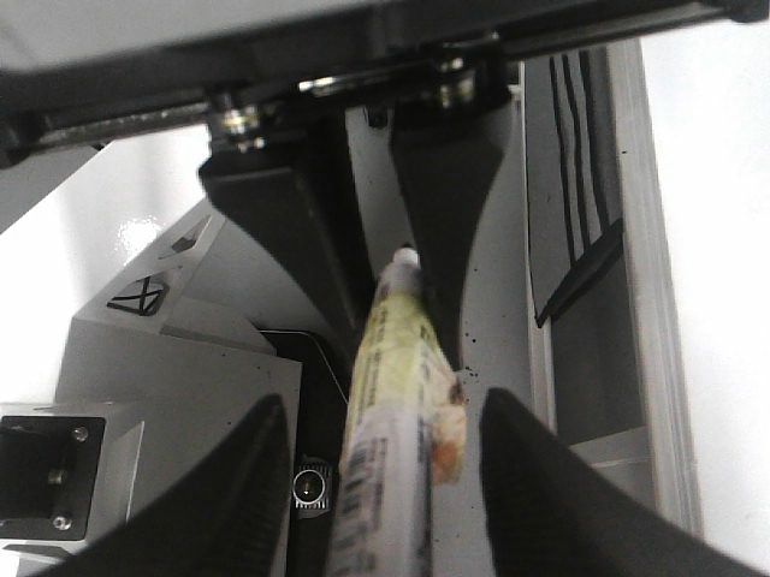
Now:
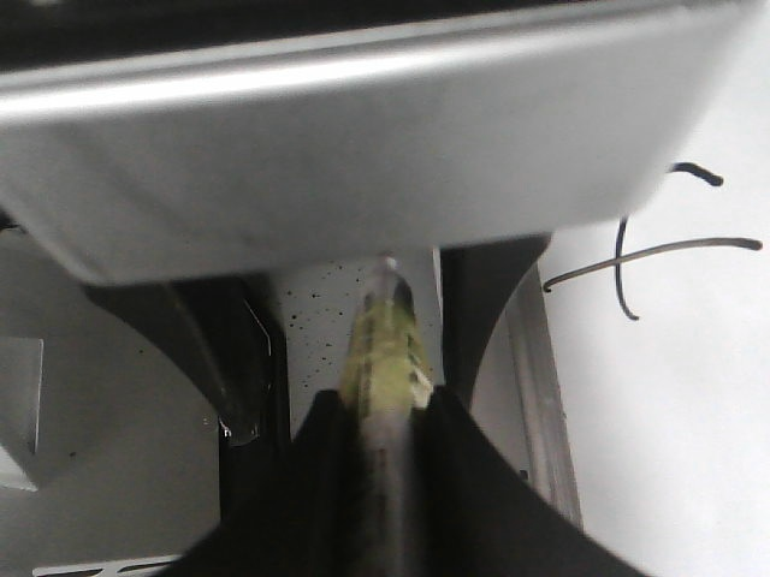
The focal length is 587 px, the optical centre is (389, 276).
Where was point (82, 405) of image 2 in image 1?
[171, 485]
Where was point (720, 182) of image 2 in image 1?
out of view
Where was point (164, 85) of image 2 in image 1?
out of view
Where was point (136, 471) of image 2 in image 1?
hidden
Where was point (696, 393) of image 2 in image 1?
out of view
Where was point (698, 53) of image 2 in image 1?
out of view
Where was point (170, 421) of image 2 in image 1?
hidden
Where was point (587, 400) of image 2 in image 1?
out of view
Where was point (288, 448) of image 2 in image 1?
on the gripper
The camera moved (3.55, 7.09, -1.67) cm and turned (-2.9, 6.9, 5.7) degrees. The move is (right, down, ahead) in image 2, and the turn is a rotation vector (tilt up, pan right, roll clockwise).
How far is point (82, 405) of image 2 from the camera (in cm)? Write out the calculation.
Match in image 1: (171, 485)
Lens distortion: small
Corrected for the turn = (171, 485) rotated by (2.9, -6.9, -5.7) degrees = (113, 487)
Disparity in y = 487 - 405 = 82 px
Pixels from centre = 487 - 276 = 211 px
Depth = (focal length · move down - pixels from centre · move ahead) / disparity = (587 · 7.09 - 211 · (-1.67)) / 82 = (4161.83 - (-352.37)) / 82 = 4514.2 / 82 = 55.1 cm
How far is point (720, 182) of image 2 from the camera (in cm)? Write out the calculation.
Match in image 1: out of view, so can't triangulate
Estimated depth ≈ 23.7 cm
